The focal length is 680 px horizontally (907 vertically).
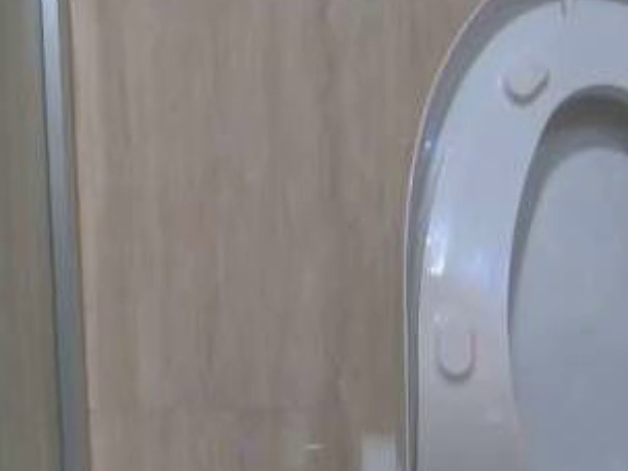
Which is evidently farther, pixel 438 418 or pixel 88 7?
pixel 88 7

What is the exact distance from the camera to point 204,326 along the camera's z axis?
89.7cm

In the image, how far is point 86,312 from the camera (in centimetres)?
88.4

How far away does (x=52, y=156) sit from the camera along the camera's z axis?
848 millimetres

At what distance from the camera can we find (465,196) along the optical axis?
0.636 metres

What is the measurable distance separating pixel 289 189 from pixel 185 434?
286 mm

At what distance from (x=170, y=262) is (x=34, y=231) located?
18.2 cm

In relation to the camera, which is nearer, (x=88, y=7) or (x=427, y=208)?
(x=427, y=208)

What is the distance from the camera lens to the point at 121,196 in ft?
2.930

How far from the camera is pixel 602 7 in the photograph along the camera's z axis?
2.309 feet

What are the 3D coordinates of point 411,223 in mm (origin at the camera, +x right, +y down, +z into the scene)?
(86, -6, 624)

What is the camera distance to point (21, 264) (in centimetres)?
79.1

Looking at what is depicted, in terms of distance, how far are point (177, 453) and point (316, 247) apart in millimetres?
282

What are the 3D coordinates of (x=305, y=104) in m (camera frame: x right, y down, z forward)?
(-0.014, -0.128, 0.919)

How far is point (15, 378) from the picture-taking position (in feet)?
2.533

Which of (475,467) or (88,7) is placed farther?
(88,7)

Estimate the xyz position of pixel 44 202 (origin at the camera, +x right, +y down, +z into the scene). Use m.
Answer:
(-0.352, -0.032, 0.841)

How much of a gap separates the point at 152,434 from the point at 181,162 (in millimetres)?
281

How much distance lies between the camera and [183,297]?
0.896m

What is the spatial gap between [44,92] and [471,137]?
536 mm

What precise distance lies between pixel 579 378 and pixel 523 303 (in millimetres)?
74
